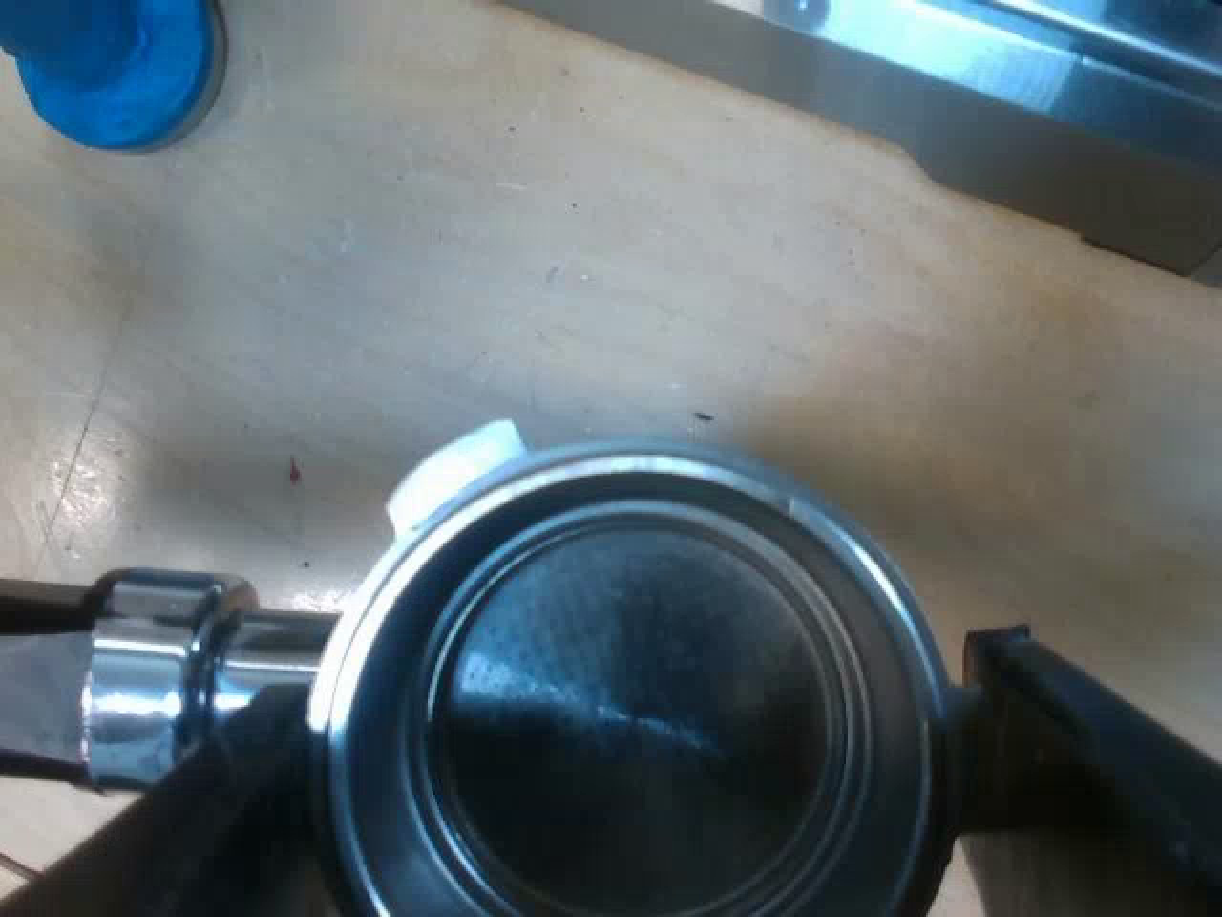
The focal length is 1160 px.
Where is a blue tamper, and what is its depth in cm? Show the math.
Position in the image: (115, 67)
Edges: (20, 75), (222, 75)
Size in pixels = 222 - 20 = 202 px
Actual size ~ 4.8 cm
Depth = focal length * actual size / size in pixels = 1160 * 4.8 / 202 = 27.6 cm
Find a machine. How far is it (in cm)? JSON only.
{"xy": [991, 96], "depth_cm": 21.2}
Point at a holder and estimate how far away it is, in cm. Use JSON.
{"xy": [631, 469], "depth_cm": 10.8}
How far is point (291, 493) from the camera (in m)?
0.29
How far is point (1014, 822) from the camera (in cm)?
10.1
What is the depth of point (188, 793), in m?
0.08
